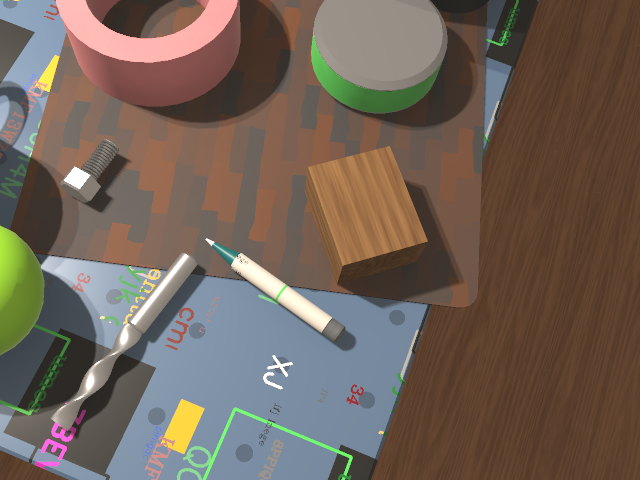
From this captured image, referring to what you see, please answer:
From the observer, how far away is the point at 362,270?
437mm

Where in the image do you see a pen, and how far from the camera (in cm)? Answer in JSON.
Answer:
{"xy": [281, 292], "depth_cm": 43.1}

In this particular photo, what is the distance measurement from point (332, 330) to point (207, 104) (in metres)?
0.169

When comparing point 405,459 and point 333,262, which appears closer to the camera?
point 333,262

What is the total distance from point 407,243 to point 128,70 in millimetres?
192

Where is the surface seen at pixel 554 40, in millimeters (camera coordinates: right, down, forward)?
(398, -338, 1286)

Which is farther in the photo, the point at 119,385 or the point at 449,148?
the point at 449,148

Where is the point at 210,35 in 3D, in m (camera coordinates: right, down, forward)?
(-0.065, -0.121, 0.447)

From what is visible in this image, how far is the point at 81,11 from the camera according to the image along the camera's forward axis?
44.6 centimetres

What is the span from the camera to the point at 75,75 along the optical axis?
1.591 ft

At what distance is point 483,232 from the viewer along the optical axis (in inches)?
45.02

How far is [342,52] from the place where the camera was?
0.465 m

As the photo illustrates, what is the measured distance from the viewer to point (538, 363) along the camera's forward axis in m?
1.075

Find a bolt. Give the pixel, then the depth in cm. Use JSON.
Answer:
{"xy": [89, 172], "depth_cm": 44.5}

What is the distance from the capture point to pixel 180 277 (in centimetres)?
43.1

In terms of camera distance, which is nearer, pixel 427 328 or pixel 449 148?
pixel 449 148

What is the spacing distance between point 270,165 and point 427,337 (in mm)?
658

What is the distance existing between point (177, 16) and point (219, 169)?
4.64 inches

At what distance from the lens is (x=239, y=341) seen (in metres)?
0.431
